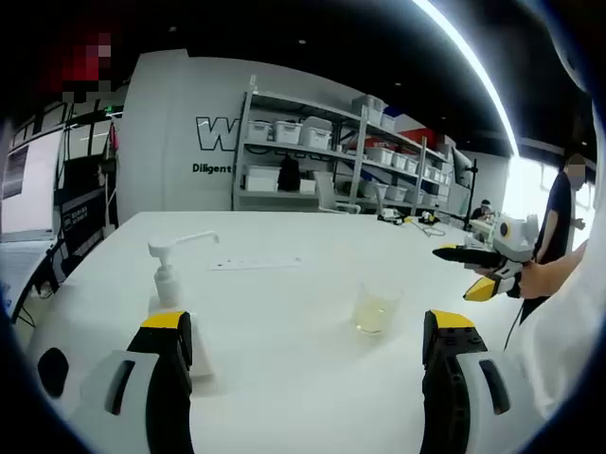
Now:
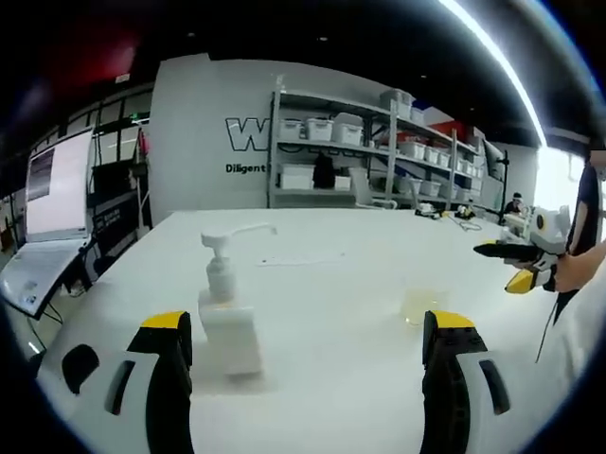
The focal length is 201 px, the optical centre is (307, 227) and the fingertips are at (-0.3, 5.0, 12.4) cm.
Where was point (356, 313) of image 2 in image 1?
[308, 319]
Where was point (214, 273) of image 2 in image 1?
[160, 281]
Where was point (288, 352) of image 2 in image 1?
[237, 356]
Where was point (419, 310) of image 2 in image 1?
[371, 317]
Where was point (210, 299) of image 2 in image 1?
[158, 305]
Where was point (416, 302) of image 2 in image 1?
[366, 309]
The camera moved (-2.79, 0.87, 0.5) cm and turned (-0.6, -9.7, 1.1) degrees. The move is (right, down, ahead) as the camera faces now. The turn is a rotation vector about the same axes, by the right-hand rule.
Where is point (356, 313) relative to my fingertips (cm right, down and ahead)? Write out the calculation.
Match in image 1: (308, 319)
Lens distortion: too large to triangulate
Estimated depth ≈ 34.3 cm
Right of the camera ≈ 9.1 cm
Down from the camera ≈ 16.0 cm
Offset = (right, down, depth) - fingertips = (9.1, 16.0, 34.3) - (-0.3, 5.0, 12.4) = (9.4, 11.0, 21.9) cm
If I closed now, would that point be between the fingertips? no
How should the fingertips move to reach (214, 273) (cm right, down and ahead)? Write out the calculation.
Match in image 1: (160, 281)
Lens distortion: too large to triangulate
Estimated depth ≈ 17.6 cm
Right of the camera ≈ -9.0 cm
Down from the camera ≈ 4.5 cm
Offset = (right, down, depth) - fingertips = (-9.0, 4.5, 17.6) - (-0.3, 5.0, 12.4) = (-8.7, -0.5, 5.2) cm
If I closed now, would that point be between the fingertips? no
